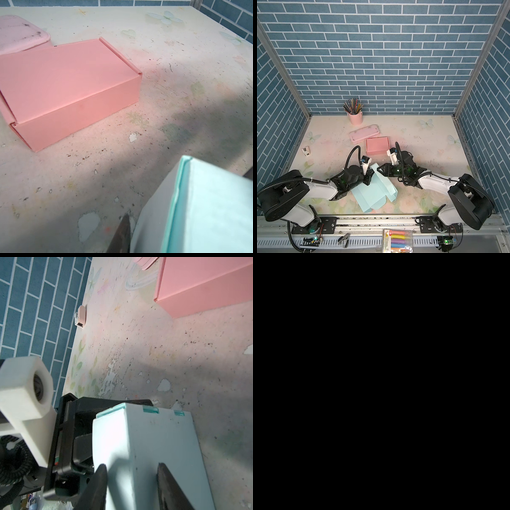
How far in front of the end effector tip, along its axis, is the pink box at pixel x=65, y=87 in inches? 4.0 inches
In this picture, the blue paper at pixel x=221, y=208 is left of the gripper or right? right
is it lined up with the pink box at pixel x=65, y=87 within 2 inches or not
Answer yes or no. no
